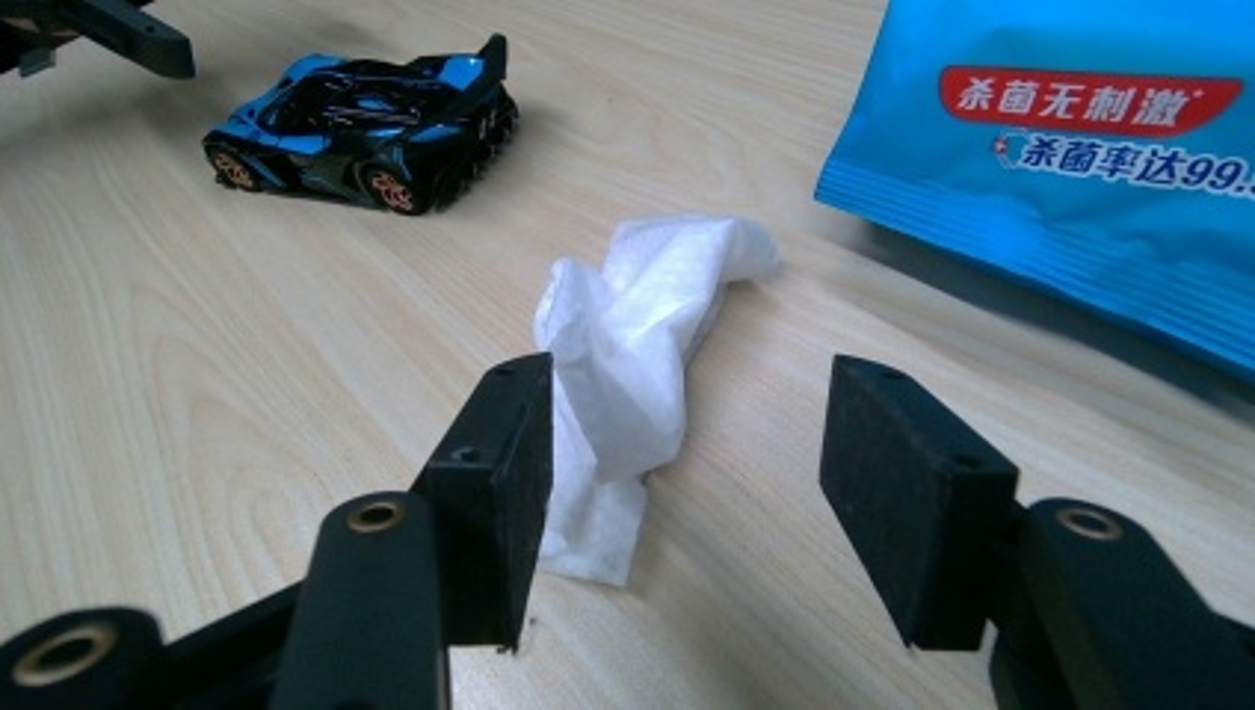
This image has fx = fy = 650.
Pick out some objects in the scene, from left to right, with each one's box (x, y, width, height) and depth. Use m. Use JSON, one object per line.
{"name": "black blue toy car", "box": [204, 36, 314, 180], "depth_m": 0.214}
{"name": "blue wipes package", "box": [817, 0, 438, 379], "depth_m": 0.126}

